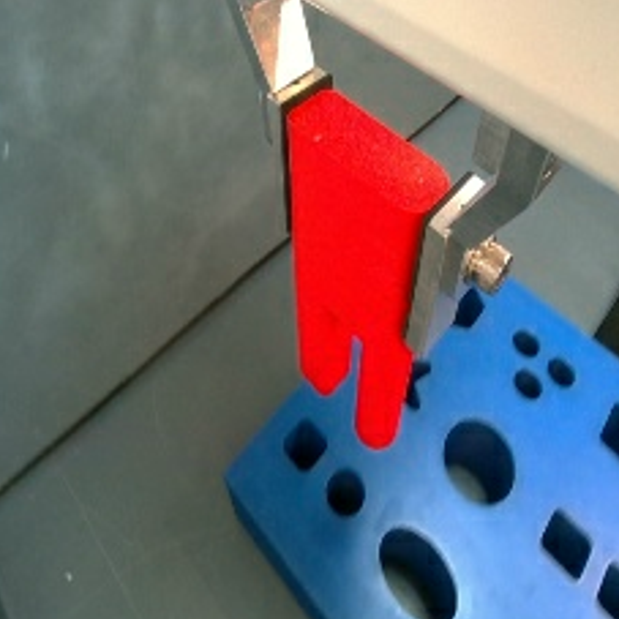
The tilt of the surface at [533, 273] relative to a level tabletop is 0°.
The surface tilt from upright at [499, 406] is 90°.
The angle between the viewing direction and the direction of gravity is 42°.
